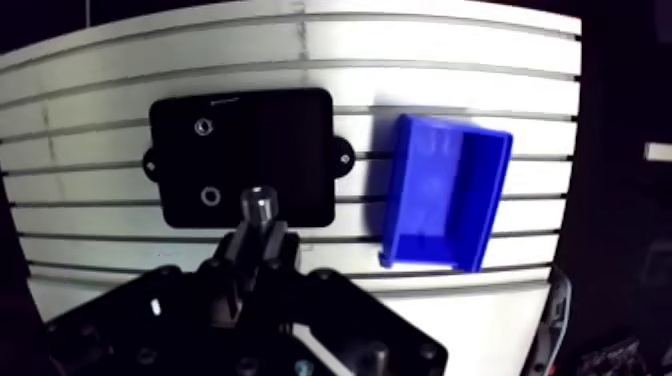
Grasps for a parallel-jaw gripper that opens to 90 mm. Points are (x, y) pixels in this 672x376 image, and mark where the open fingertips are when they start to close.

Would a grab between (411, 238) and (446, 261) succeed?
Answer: No

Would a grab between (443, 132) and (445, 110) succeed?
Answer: Yes

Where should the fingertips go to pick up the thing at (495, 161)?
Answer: [[372, 190], [420, 200]]

